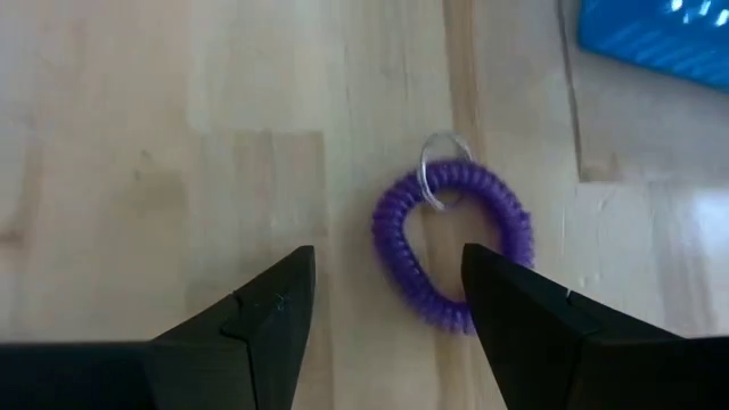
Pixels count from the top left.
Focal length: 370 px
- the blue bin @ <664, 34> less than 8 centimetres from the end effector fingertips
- Nope.
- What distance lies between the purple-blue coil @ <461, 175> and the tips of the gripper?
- 4.0 centimetres, roughly.
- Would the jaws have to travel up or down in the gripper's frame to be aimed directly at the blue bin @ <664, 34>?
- In the tool frame, the vertical direction toward the blue bin @ <664, 34> is up.
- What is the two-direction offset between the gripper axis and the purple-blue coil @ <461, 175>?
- It's 2.3 centimetres to the right and 2.0 centimetres up in the gripper's frame.
